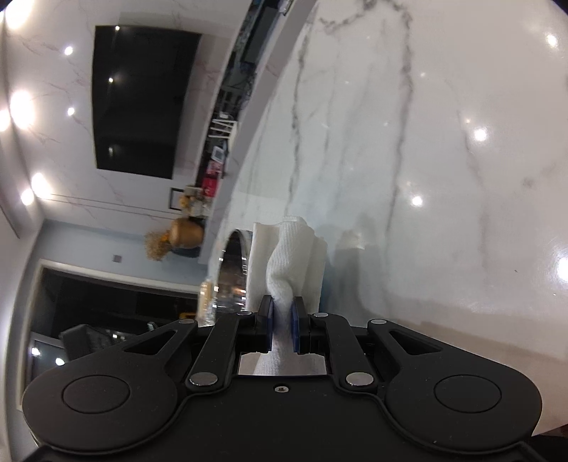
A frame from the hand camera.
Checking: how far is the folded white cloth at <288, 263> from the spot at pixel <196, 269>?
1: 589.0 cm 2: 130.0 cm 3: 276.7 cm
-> 3
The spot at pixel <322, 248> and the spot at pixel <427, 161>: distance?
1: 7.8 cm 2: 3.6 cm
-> 1
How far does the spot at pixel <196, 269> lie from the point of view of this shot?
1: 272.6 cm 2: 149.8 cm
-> 1
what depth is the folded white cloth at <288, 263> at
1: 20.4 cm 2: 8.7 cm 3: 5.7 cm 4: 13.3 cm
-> 4
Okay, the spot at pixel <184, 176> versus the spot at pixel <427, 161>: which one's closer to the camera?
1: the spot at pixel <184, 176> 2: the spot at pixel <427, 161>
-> 2
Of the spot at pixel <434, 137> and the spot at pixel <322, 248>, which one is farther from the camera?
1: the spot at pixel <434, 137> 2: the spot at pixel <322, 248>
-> 2
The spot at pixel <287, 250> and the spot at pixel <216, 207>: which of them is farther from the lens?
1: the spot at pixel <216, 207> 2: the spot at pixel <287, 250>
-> 1
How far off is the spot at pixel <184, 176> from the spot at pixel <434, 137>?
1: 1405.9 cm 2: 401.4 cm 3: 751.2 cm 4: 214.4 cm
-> 4
